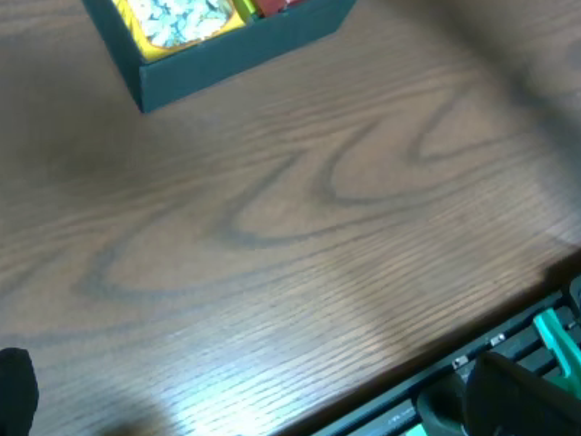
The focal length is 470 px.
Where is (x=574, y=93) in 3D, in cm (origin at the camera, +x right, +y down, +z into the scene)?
(29.6, -13.1, 51.6)

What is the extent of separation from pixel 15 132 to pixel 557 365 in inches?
19.43

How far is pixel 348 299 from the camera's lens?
0.407 meters

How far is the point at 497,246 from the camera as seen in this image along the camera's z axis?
455 mm

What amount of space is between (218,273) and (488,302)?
0.246 m

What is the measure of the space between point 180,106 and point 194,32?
6.2cm

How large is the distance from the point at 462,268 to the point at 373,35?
23.7 cm

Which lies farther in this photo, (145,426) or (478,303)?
(478,303)

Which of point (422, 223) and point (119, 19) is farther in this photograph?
point (422, 223)

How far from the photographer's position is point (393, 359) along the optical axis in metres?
0.408

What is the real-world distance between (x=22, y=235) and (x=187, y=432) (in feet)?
0.650

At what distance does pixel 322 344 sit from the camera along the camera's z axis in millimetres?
394

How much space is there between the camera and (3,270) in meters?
0.339

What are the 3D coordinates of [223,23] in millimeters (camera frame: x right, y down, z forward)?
(-56, -161, 384)

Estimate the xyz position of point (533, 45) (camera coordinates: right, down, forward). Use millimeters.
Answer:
(255, -182, 515)

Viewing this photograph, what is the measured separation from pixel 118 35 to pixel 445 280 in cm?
34.1

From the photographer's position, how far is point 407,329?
1.366 ft

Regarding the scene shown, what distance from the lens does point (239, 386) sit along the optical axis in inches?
14.58

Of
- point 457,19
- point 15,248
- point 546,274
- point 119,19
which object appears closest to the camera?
point 119,19

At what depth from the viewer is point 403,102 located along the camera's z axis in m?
0.459

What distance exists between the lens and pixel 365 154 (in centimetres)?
43.8

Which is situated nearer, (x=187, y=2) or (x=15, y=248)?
(x=15, y=248)

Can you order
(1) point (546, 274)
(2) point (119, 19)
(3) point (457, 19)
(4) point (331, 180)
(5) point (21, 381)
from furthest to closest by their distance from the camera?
(3) point (457, 19) > (1) point (546, 274) > (4) point (331, 180) > (2) point (119, 19) > (5) point (21, 381)
